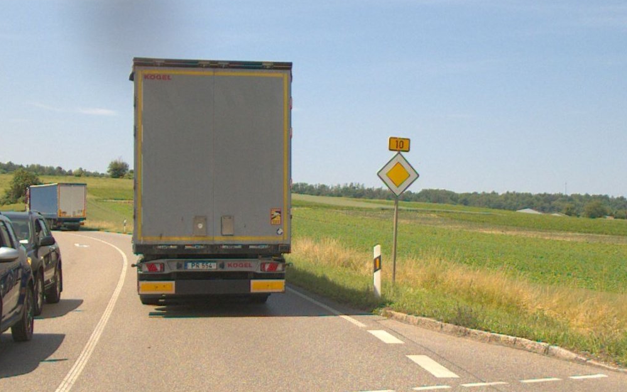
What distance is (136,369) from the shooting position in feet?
35.6

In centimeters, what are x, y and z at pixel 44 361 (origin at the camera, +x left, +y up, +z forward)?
(300, -176, 1128)

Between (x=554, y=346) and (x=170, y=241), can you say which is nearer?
(x=554, y=346)

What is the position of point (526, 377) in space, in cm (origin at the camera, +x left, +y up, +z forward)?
(-219, -177, 1039)

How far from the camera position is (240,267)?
16.1 meters

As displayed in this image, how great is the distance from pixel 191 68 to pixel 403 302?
4963 millimetres

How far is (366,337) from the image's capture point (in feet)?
45.8

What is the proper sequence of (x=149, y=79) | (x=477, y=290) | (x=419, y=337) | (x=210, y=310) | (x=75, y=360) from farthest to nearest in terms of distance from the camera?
(x=477, y=290) → (x=210, y=310) → (x=149, y=79) → (x=419, y=337) → (x=75, y=360)

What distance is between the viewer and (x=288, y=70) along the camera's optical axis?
52.6 feet

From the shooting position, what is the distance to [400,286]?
20.9m

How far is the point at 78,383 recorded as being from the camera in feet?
32.0

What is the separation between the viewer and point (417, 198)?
19264 mm

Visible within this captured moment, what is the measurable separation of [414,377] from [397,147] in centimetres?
916

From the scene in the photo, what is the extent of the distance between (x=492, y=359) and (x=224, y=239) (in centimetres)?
560

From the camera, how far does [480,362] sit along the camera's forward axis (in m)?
11.4

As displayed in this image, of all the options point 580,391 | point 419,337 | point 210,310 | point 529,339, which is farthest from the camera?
point 210,310

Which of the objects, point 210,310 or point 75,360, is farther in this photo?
point 210,310

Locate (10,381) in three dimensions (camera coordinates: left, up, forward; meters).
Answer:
(2.94, -1.72, 9.81)

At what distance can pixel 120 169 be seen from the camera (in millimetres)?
15734

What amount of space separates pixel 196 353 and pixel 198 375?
166cm

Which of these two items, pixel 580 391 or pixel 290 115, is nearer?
pixel 580 391

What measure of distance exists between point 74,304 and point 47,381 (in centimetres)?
949

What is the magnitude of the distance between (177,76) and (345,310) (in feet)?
16.3
